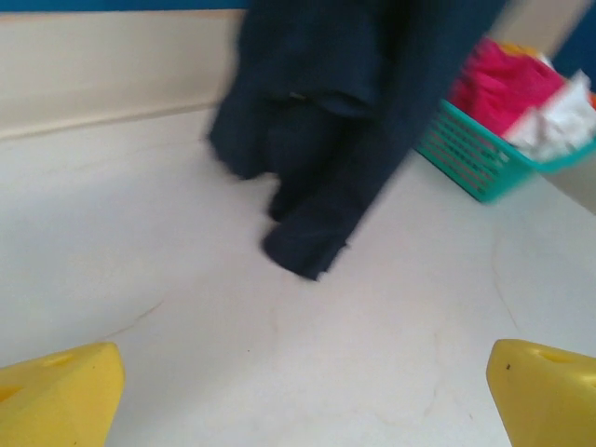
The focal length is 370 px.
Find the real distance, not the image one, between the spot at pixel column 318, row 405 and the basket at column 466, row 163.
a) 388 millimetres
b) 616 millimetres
a) 388 millimetres
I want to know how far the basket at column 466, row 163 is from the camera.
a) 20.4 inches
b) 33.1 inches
a) 20.4 inches
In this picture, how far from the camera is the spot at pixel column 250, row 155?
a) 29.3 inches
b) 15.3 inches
b) 15.3 inches
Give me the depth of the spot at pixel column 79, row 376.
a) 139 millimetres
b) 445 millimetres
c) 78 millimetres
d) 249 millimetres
c) 78 millimetres
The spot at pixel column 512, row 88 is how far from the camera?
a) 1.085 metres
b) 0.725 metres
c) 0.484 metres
c) 0.484 metres
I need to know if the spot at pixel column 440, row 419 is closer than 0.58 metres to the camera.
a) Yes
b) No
a) Yes
